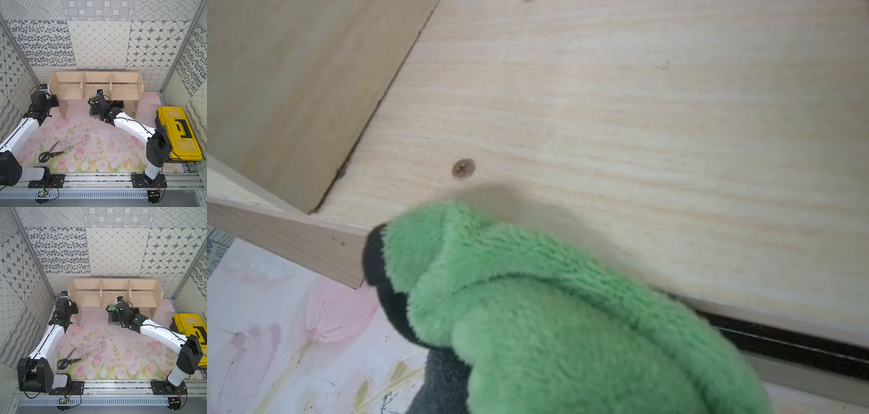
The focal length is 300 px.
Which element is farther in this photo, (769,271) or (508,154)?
(508,154)

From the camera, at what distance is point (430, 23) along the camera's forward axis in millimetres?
161

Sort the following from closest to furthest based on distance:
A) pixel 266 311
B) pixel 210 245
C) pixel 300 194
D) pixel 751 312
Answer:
pixel 751 312 → pixel 300 194 → pixel 266 311 → pixel 210 245

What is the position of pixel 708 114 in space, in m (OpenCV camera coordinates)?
(0.057, -0.029, 0.104)

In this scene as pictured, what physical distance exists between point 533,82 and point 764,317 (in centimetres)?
10.7

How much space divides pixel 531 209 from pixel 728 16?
0.362ft

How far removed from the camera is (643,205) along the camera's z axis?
0.304ft

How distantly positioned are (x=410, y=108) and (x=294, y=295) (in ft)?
1.325

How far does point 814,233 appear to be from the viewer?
82mm

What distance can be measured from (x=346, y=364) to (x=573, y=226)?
1.222ft

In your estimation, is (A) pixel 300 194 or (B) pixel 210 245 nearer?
(A) pixel 300 194

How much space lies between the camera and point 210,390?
13.61 inches

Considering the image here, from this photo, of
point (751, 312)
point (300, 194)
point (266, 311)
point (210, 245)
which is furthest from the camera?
point (210, 245)

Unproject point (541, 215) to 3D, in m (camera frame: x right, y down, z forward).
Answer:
(0.001, 0.003, 0.096)

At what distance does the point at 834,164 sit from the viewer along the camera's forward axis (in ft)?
0.295

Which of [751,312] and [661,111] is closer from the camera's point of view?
[751,312]

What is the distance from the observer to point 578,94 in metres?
0.118

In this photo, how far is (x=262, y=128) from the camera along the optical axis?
0.093m

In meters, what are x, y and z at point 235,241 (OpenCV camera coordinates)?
(-0.484, 0.051, 0.449)

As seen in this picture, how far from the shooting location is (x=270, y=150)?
9.5cm

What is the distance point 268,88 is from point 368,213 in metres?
0.049

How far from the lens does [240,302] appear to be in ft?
1.304

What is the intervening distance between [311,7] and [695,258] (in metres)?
0.150
